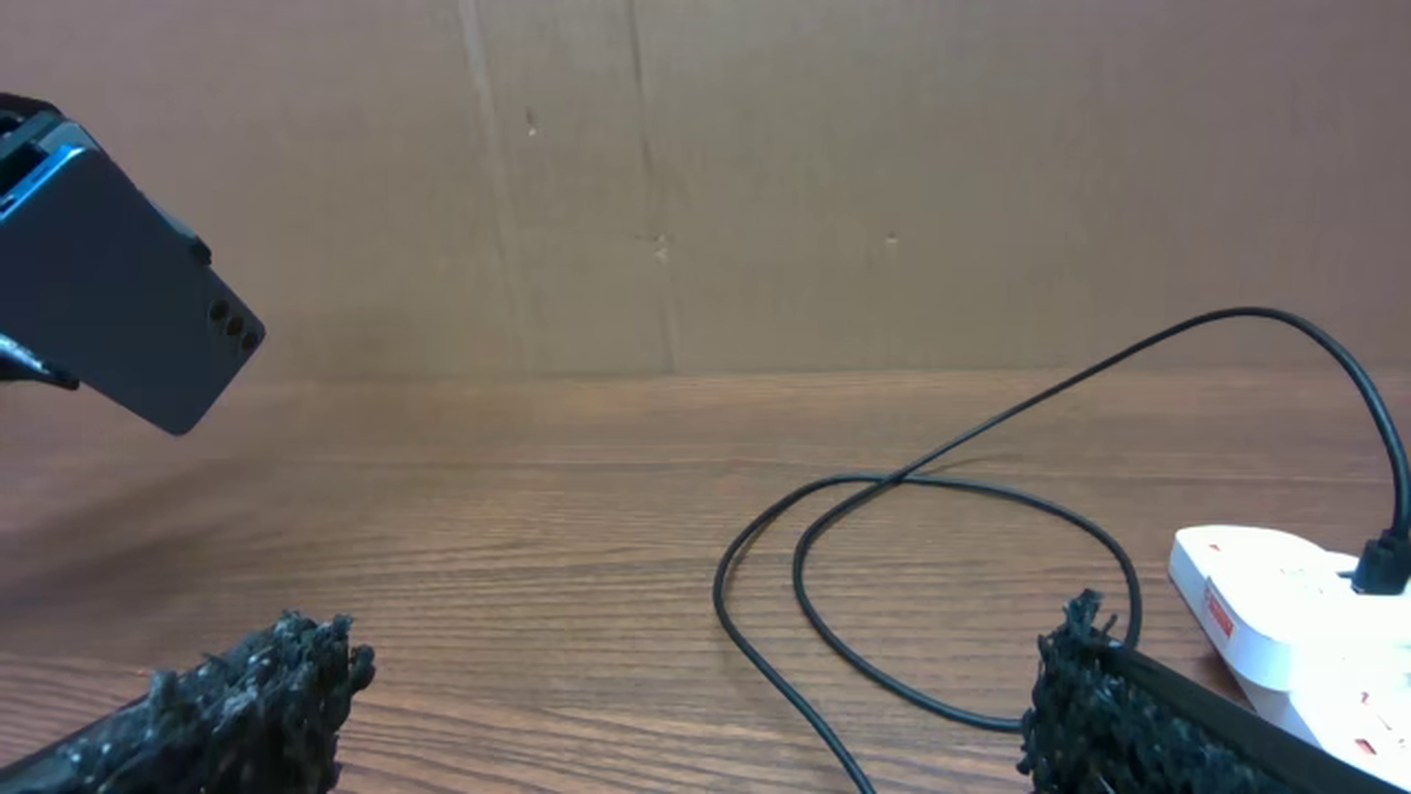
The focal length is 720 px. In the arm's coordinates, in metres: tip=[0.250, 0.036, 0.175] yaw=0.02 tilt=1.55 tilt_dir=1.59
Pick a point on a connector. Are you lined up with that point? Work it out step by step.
Connector: at (1383, 565)
Going straight down, the gripper lands: below the picture
Error right in the picture: about 0.236 m
Error up in the picture: about 0.134 m
Picture right, in the arm's axes = (cos(yaw), sin(yaw)) = (cos(0.02), sin(0.02)) = (1.000, 0.020)
Picture up, in the arm's axes = (-sin(yaw), cos(yaw)) = (-0.020, 1.000)
Move = error right * picture right + error up * picture up = 0.236 * (1.000, 0.020) + 0.134 * (-0.020, 1.000) = (0.233, 0.139) m
Goal = tip + move = (0.250, 0.036) + (0.233, 0.139) = (0.483, 0.175) m
Distance to move = sqrt(0.233^2 + 0.139^2) = 0.271 m
Lined up (within 0.02 m)? 0.271 >= 0.02, so no
